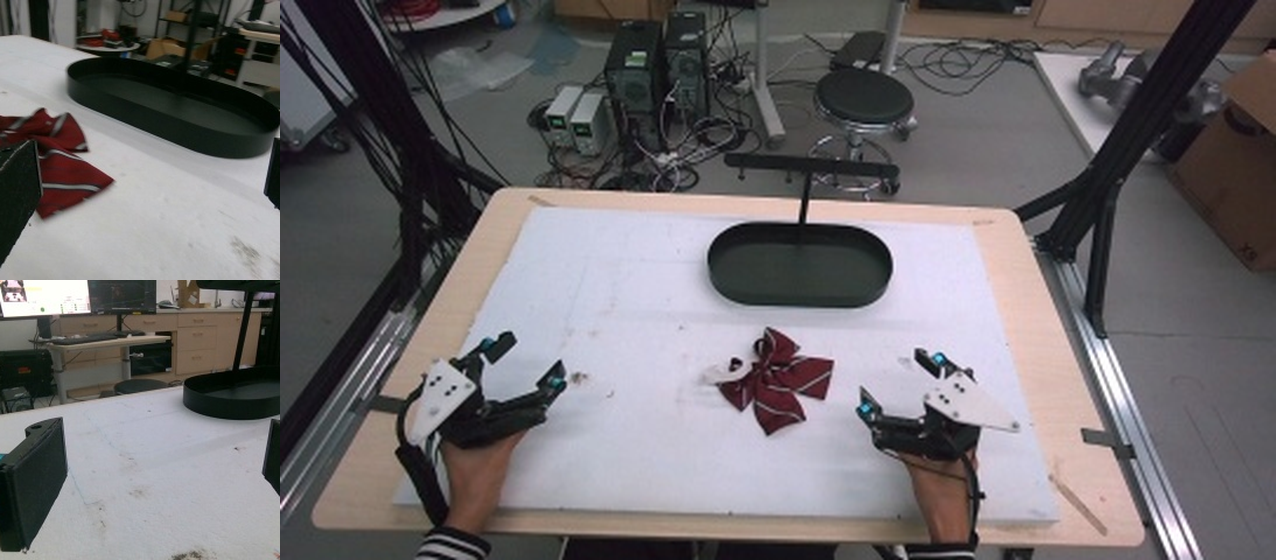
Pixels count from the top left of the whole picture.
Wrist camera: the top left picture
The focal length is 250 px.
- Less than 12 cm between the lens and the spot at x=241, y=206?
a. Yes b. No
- b. No
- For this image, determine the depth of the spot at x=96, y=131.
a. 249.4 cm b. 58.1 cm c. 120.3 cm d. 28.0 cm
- d. 28.0 cm
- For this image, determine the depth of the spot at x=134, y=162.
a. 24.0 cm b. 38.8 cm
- a. 24.0 cm
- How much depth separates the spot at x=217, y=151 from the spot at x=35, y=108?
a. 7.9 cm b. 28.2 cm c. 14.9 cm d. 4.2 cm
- d. 4.2 cm
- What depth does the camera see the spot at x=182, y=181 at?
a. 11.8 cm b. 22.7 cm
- b. 22.7 cm
